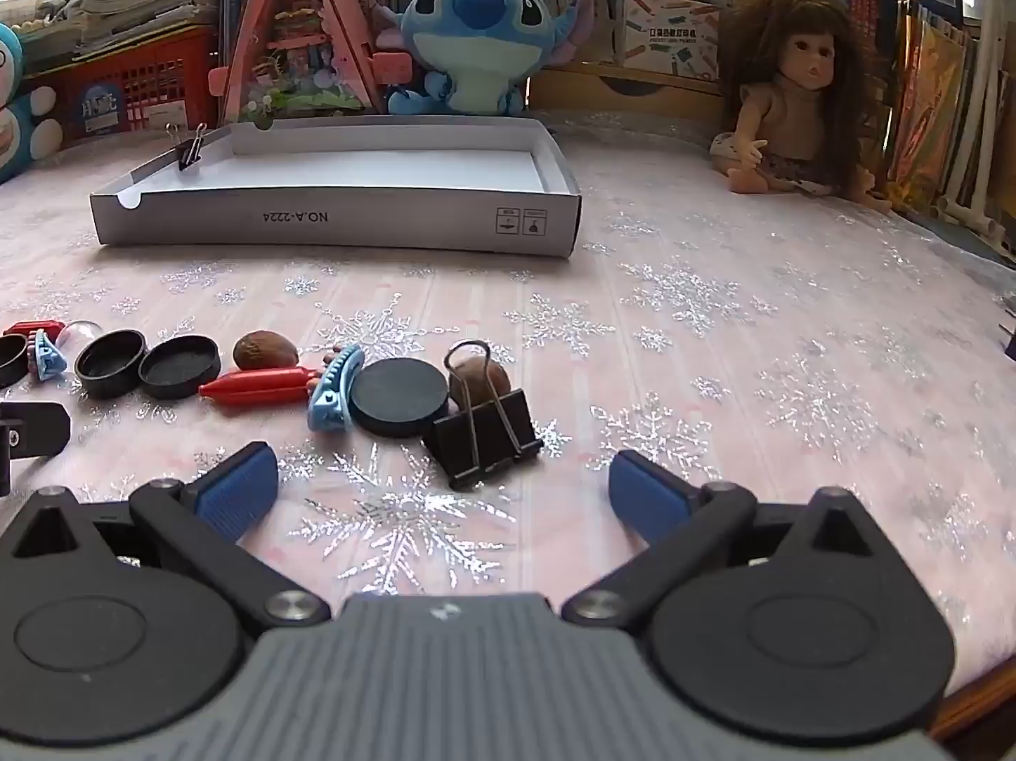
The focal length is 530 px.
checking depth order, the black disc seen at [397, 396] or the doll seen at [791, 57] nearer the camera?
The black disc.

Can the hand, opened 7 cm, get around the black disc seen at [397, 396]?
Yep.

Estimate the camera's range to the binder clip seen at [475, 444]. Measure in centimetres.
15.6 cm.

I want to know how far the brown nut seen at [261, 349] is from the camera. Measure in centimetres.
18.1 cm.

